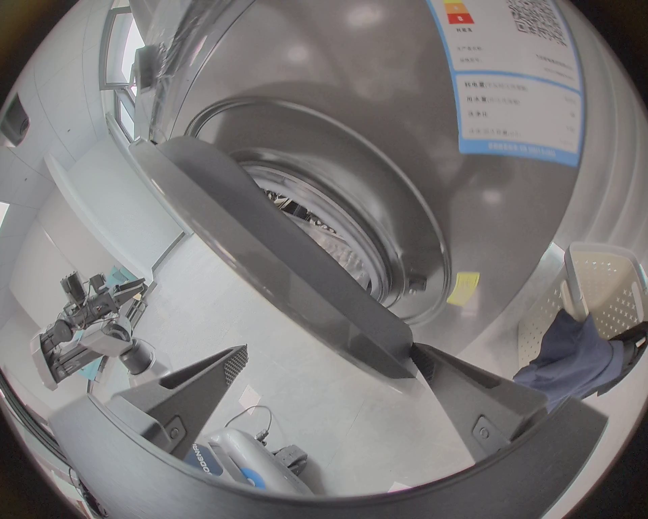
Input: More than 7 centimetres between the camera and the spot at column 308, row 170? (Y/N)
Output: Y
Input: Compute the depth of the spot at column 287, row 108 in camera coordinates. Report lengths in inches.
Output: 3.5 inches
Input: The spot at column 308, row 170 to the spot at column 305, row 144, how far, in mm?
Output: 24 millimetres
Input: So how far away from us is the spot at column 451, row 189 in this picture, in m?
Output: 0.082 metres
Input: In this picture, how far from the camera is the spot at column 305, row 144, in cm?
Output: 11.0 centimetres
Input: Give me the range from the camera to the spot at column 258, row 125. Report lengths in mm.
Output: 111 millimetres
